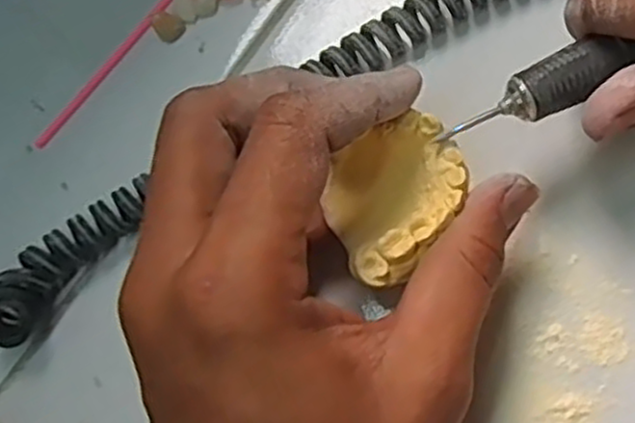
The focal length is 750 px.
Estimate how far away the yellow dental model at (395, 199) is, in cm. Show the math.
Opposite edges: (338, 150), (404, 284)
Actual size: about 4.6 cm
Apparent size = sqrt((404 - 338)^2 + (284 - 150)^2) = 149 px
Depth = focal length * actual size / apparent size = 750 * 4.6 / 149 = 23.2 cm
